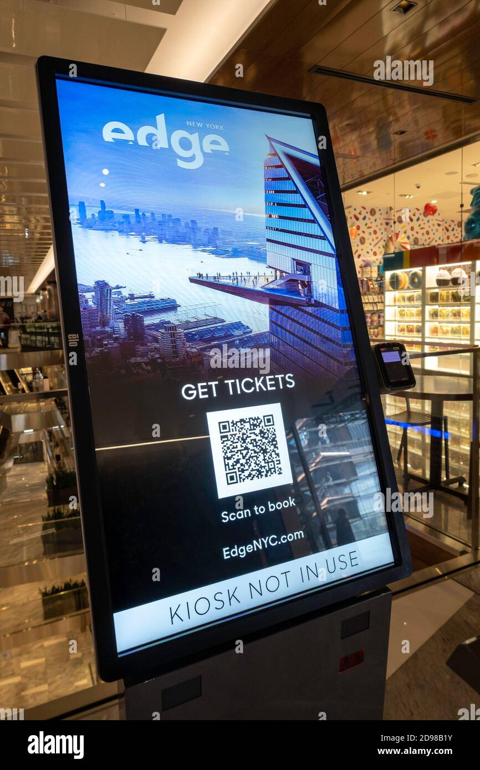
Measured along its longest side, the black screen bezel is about 118 cm.
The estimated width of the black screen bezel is 62 cm.
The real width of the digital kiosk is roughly 68 cm.
